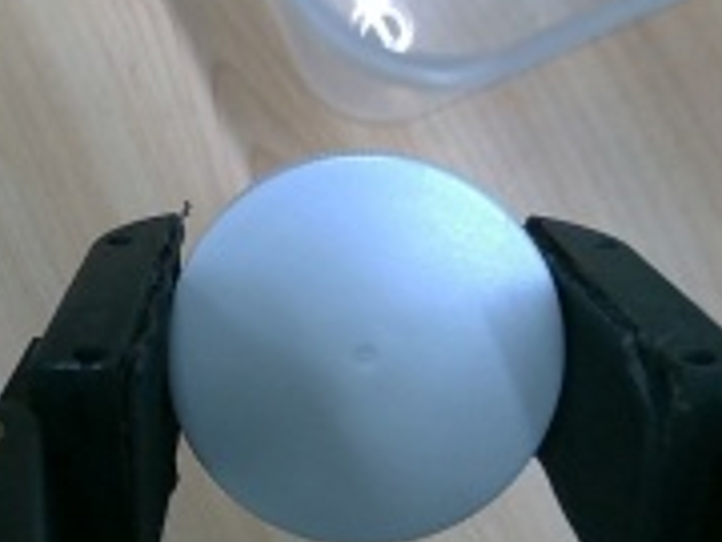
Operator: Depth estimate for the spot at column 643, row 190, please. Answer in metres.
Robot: About 0.272 m from the camera.
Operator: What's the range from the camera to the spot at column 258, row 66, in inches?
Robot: 10.2 in or so.
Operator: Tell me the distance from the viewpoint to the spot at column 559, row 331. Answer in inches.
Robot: 3.5 in or so.
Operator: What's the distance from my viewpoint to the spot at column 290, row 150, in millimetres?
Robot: About 262 mm from the camera.
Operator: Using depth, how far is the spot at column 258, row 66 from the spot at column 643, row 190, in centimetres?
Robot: Straight line: 12.3 cm.
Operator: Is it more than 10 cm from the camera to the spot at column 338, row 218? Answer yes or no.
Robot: No
